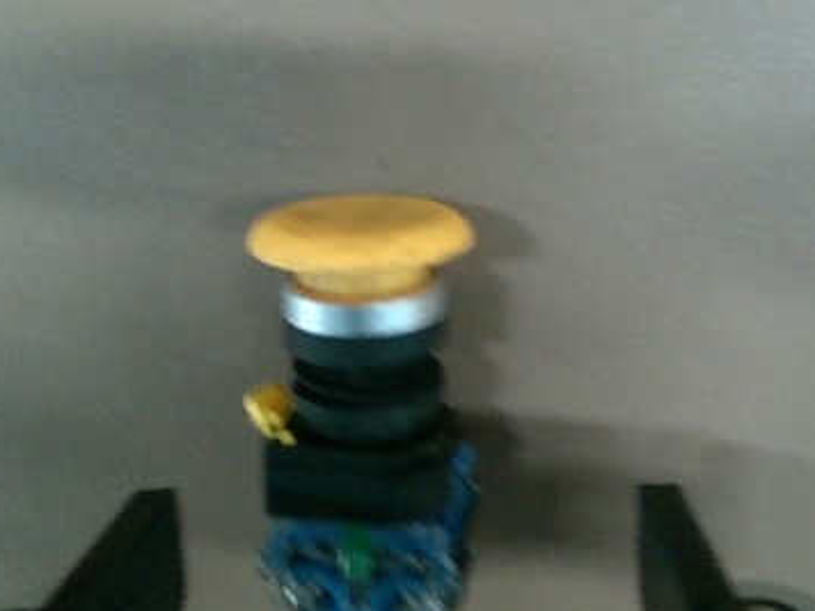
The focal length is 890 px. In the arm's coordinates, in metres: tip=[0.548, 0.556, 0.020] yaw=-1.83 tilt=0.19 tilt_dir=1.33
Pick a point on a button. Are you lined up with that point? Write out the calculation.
Button: at (360, 401)
Spot straight below the gripper: (409, 509)
Error right in the image ≈ -0.006 m
Error up in the image ≈ 0.024 m
Image right, in the arm's axes = (cos(yaw), sin(yaw)) = (cos(-1.83), sin(-1.83)) = (-0.256, -0.967)
Image up, in the arm's axes = (-sin(yaw), cos(yaw)) = (0.967, -0.256)
Move = error right × image right + error up × image up = -0.006 × (-0.256, -0.967) + 0.024 × (0.967, -0.256) = (0.025, 0.000) m
New position = tip + move = (0.548, 0.556) + (0.025, 0.000) = (0.573, 0.556) m
Distance to move = √(0.025² + 0.000²) = 0.025 m
Lined up (within 0.02 m)? 0.025 ≥ 0.02, so no
